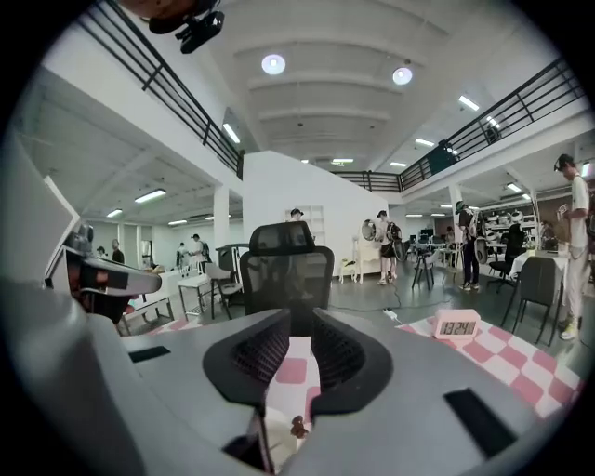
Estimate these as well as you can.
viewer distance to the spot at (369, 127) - 5.41 meters
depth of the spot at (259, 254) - 0.77 meters
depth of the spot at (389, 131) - 5.21 meters
